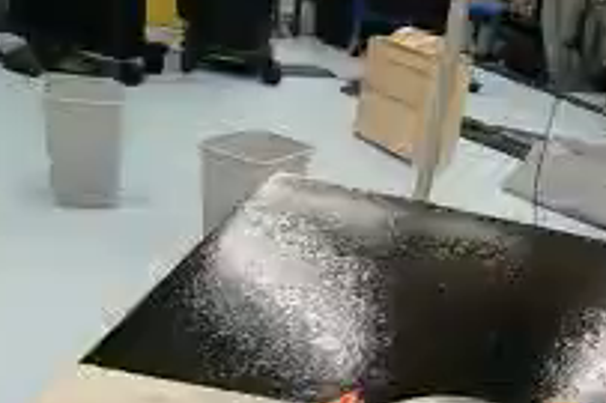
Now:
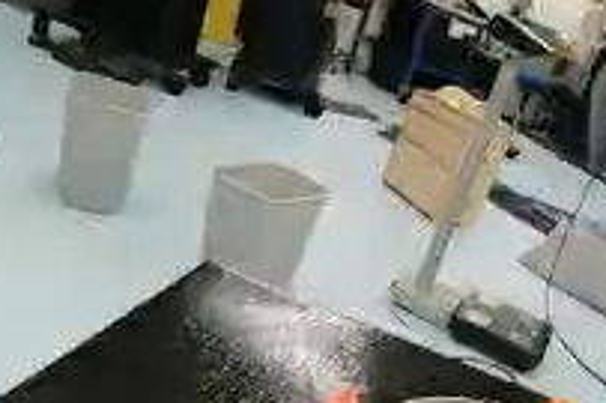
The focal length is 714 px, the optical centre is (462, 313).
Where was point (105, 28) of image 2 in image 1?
[50, 30]
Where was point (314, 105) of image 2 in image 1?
[272, 73]
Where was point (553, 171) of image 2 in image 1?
[517, 97]
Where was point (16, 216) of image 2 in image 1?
[20, 222]
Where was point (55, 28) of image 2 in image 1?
[0, 39]
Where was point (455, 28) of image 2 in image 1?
out of view
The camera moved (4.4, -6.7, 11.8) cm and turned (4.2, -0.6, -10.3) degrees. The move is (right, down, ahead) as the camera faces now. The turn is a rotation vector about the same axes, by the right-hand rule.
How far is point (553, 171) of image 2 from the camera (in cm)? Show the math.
In image 1: (517, 97)
Lens distortion: small
With the camera's turn undone = (517, 97) rotated by (-4.2, 0.6, 10.3) degrees = (556, 166)
Disparity in y = 166 - 171 = -5 px, too small to triangulate
Depth by eye ≈ 637.3 cm
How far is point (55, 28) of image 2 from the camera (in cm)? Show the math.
In image 1: (0, 39)
Lens distortion: small
With the camera's turn undone = (0, 39) rotated by (-4.2, 0.6, 10.3) degrees = (73, 25)
Disparity in x = 73 - 55 = 18 px
Pixels from centre = 73 - 462 = -389 px
Depth = (focal length * move right - pixels from centre * move ahead) / disparity = (714 * 4.4 - (-389) * 11.8) / 18 = (3141.6 - (-4590.2)) / 18 = 7731.8 / 18 = 429.5 cm
